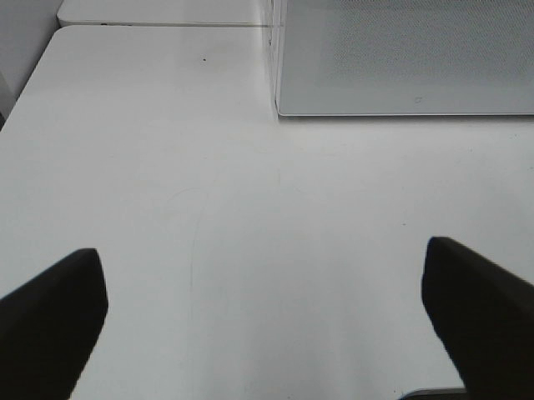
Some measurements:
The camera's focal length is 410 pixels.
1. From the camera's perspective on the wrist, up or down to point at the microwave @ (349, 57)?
Up.
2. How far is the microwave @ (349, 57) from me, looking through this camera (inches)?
Approx. 18.5 in.
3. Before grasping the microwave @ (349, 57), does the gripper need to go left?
Nope.
